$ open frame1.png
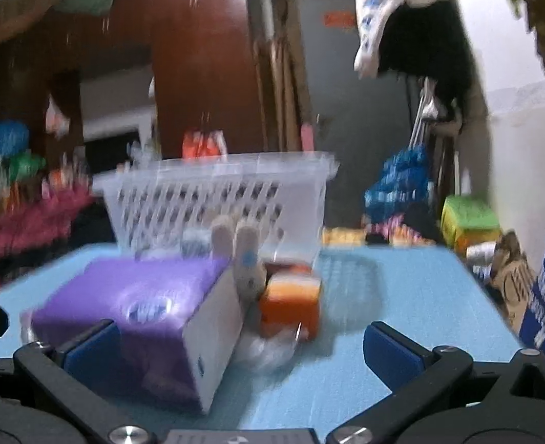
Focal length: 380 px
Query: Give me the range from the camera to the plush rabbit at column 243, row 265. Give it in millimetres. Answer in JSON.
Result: {"result_mm": 293}
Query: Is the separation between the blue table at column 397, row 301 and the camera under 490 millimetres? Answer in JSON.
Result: {"result": true}
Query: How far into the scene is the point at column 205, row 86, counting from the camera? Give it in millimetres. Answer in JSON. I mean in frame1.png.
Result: {"result_mm": 2559}
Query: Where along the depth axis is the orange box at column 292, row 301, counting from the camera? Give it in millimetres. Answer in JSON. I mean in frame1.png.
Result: {"result_mm": 283}
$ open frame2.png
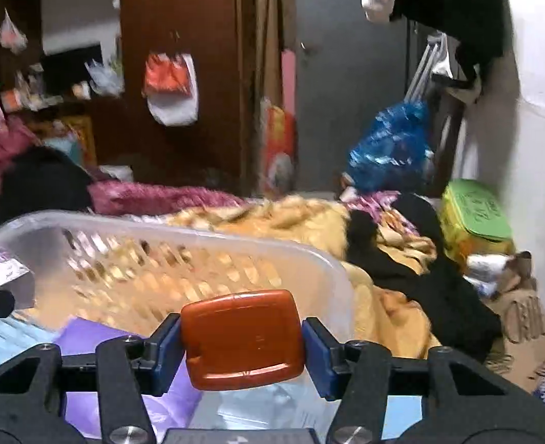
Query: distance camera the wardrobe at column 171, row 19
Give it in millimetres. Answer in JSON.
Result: {"result_mm": 2044}
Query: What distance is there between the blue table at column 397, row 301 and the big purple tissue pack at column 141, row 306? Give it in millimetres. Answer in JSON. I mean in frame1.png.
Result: {"result_mm": 246}
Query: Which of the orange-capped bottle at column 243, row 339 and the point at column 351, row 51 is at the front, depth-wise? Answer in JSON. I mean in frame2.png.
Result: {"result": "orange-capped bottle at column 243, row 339"}
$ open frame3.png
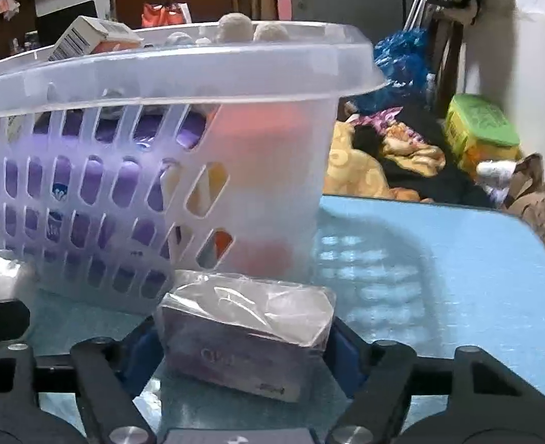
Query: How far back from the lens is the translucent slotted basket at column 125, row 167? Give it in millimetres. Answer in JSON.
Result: {"result_mm": 137}
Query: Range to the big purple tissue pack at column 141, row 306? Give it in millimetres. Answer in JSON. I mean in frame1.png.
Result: {"result_mm": 203}
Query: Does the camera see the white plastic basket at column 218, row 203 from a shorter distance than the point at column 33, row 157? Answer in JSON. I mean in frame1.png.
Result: {"result": true}
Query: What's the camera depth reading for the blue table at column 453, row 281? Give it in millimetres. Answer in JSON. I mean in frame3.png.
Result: {"result_mm": 207}
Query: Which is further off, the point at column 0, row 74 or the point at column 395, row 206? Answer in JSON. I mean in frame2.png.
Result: {"result": "point at column 0, row 74"}
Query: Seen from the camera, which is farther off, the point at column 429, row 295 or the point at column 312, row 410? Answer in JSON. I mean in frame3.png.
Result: {"result": "point at column 429, row 295"}
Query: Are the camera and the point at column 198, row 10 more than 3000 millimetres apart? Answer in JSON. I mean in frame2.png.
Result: {"result": false}
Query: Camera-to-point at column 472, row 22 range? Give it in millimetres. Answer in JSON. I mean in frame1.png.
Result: {"result_mm": 1131}
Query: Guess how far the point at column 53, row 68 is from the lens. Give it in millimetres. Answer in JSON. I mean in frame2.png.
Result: {"result_mm": 2494}
